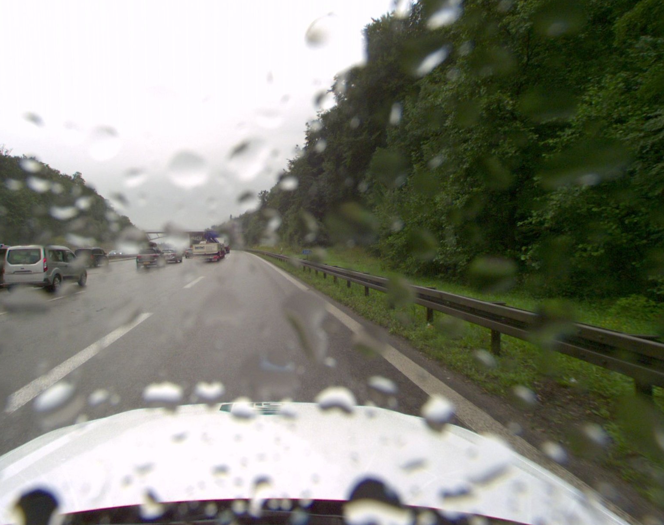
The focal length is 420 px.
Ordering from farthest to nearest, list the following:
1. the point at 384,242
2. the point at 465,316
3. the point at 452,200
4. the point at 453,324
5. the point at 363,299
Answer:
the point at 384,242
the point at 452,200
the point at 363,299
the point at 453,324
the point at 465,316

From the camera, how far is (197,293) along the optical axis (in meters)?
13.2

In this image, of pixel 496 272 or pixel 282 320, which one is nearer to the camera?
pixel 282 320

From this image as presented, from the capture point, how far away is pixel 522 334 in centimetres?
485

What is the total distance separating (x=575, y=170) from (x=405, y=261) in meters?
11.3

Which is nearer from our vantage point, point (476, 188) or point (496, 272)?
point (476, 188)

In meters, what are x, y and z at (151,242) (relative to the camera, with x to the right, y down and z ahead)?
(-14.38, -1.50, 31.06)

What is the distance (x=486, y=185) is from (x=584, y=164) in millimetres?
3599

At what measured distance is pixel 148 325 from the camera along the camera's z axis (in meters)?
7.58

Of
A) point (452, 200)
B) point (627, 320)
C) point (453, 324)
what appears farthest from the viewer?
point (452, 200)

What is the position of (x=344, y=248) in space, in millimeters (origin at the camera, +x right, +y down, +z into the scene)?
(1024, -1717, 53406)

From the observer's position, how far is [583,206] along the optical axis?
417 inches

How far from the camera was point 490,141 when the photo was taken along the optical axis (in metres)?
14.1

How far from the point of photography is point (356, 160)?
164ft

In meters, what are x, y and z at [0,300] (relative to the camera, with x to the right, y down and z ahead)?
(-11.51, 1.37, 12.70)

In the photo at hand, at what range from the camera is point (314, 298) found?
11922 millimetres

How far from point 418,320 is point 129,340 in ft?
16.3

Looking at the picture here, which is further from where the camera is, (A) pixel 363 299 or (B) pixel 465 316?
(A) pixel 363 299

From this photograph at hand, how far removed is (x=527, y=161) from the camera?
15.6 m

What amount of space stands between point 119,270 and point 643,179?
2914cm

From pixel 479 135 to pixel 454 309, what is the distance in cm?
909

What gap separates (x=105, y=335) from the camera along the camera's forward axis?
679 cm

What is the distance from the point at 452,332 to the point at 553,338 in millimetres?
2650
